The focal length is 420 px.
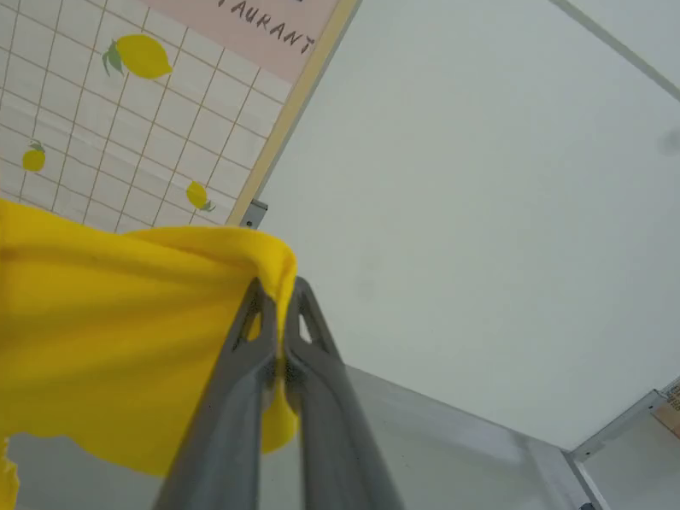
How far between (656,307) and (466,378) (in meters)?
0.45

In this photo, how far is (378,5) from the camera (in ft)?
2.19

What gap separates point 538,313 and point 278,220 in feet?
2.07

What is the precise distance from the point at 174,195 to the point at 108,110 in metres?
0.14

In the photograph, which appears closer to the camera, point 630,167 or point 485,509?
point 630,167

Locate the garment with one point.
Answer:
(76,343)

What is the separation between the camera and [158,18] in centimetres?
47.6

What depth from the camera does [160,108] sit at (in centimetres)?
52.6

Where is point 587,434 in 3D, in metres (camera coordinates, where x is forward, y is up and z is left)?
(1.291, -0.498, -0.677)

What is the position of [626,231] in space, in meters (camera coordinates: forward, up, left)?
(0.955, 0.047, -0.575)

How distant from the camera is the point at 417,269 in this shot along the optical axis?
93.8cm

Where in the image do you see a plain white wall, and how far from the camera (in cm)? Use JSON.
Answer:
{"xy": [529, 199], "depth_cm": 88.8}

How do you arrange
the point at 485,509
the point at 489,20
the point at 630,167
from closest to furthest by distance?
the point at 489,20 < the point at 630,167 < the point at 485,509

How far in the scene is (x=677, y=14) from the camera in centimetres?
75.0

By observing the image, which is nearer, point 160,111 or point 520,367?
point 160,111

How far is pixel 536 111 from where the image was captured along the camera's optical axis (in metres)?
0.80

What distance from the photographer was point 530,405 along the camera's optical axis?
1.20 m

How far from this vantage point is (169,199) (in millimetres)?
590

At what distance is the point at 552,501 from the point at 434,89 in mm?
1127
